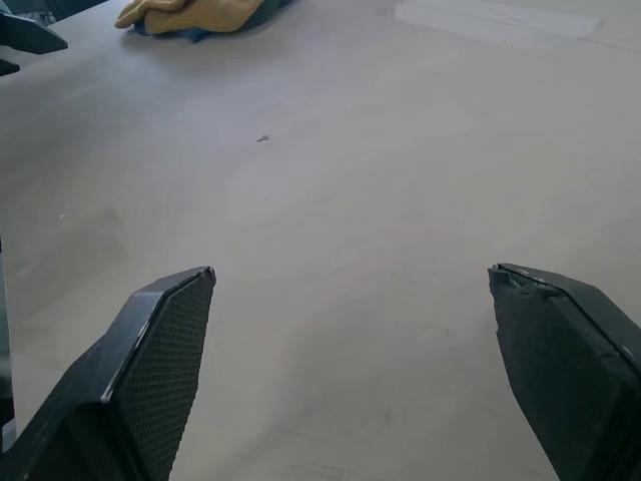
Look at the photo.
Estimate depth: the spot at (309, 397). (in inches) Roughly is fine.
~5 in.
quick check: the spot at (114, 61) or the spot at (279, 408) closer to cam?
The spot at (279, 408).
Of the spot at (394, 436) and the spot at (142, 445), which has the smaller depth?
The spot at (142, 445).
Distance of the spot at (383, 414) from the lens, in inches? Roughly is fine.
~5 in.
